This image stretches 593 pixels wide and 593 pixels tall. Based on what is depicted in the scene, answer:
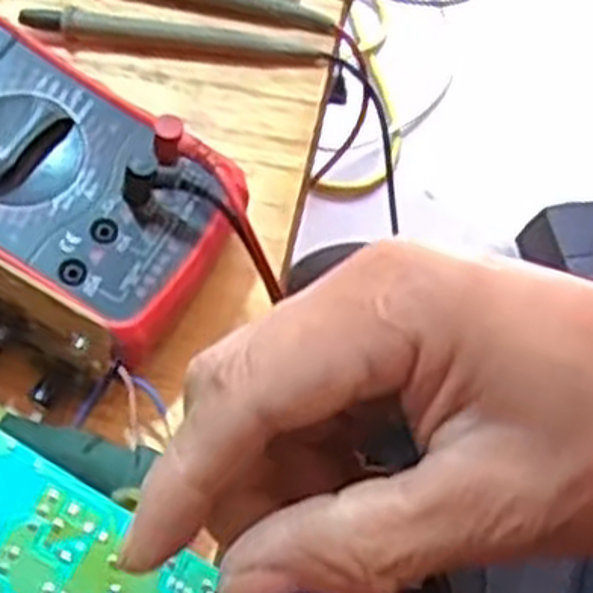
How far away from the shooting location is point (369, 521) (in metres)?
0.235

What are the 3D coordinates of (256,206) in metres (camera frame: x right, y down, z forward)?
(-0.016, -0.036, 0.425)

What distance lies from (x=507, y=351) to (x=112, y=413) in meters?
0.188

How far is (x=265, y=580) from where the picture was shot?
0.789 ft

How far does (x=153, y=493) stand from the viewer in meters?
0.242

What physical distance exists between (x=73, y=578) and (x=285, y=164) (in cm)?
18.9

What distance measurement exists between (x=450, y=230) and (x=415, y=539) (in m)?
0.871

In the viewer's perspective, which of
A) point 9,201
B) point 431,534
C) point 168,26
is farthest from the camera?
point 168,26

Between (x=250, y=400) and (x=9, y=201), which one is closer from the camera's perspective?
(x=250, y=400)

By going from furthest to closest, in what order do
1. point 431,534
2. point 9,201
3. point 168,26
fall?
point 168,26 → point 9,201 → point 431,534

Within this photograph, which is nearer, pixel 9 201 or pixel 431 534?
pixel 431 534

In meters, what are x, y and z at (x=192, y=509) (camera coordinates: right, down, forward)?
(-0.023, 0.047, 0.241)

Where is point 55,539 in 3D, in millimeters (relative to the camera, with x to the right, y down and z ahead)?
(-72, 72, 322)

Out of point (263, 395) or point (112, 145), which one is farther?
point (112, 145)

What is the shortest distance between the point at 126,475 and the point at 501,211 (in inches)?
31.27

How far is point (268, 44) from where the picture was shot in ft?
1.493

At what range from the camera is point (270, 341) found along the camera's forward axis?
0.792 feet

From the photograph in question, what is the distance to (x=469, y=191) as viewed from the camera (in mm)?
1088

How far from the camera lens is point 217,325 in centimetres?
40.4

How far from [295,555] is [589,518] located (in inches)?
2.58

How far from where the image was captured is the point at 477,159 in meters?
1.108

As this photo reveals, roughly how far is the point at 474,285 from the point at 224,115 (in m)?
0.227

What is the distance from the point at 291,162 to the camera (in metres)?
0.435
